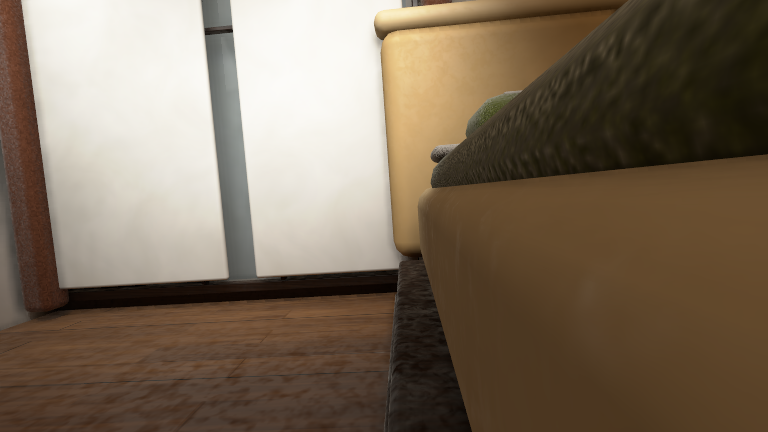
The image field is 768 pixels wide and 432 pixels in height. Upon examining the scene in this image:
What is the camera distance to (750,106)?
95 mm

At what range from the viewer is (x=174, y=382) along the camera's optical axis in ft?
3.68

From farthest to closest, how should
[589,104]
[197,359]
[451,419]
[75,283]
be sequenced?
[75,283] → [197,359] → [451,419] → [589,104]

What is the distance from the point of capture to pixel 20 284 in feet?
6.17

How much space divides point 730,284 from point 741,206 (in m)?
0.03

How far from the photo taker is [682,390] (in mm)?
78

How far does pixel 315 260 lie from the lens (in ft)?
5.98

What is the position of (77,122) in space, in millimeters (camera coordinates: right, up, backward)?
(-1586, 484, -1844)

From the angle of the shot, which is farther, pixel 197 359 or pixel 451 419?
pixel 197 359

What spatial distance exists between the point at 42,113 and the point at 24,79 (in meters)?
0.17

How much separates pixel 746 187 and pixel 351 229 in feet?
5.69

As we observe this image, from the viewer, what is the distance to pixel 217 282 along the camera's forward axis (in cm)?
196.5

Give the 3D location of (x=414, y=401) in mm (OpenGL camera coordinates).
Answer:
(48, -289, -556)

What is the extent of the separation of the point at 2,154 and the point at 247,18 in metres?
1.45

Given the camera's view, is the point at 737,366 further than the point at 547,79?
No

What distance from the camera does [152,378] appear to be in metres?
1.16

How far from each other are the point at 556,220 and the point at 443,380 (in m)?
0.52

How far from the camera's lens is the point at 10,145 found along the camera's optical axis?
178.9 centimetres

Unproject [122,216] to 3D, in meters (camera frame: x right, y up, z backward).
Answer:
(-1.369, -0.003, -1.866)

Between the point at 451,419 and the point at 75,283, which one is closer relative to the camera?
the point at 451,419

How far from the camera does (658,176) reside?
0.411 feet

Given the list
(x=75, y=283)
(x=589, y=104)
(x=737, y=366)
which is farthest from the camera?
(x=75, y=283)

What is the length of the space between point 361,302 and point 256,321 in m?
0.51
